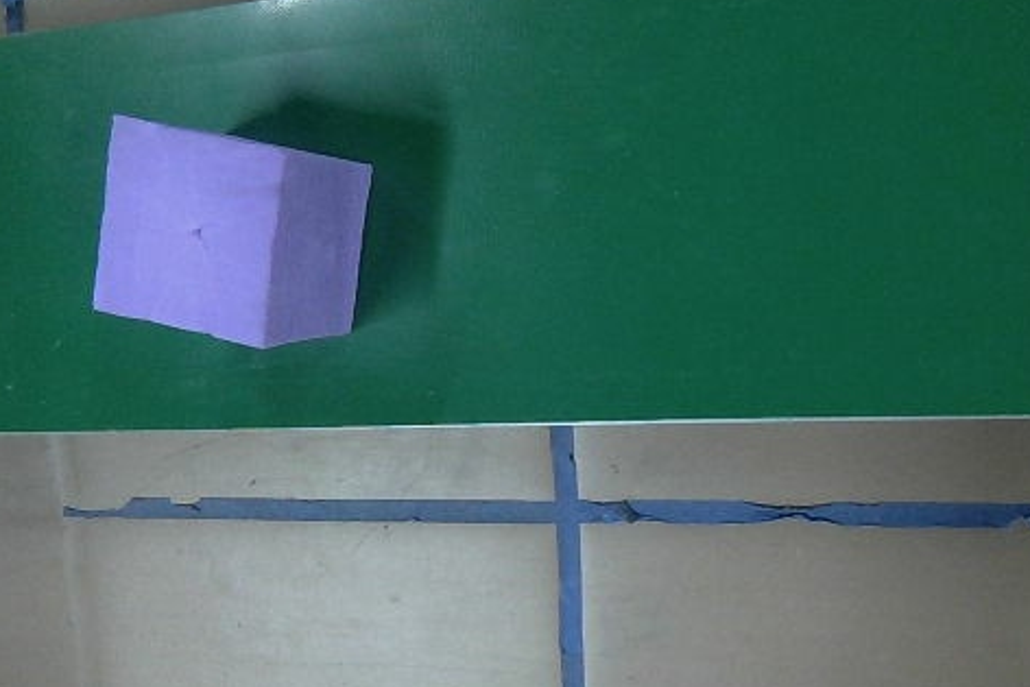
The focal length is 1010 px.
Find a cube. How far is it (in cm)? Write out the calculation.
Position in the image: (232, 230)
Edges: (104, 215), (359, 263)
Size in pixels = sqrt((359 - 104)^2 + (263 - 215)^2) = 259 px
True size: about 8.0 cm
Depth = focal length * true size / size in pixels = 1010 * 8.0 / 259 = 31.2 cm
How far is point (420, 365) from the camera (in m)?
0.354
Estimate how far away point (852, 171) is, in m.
0.313
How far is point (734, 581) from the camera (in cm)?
41.7
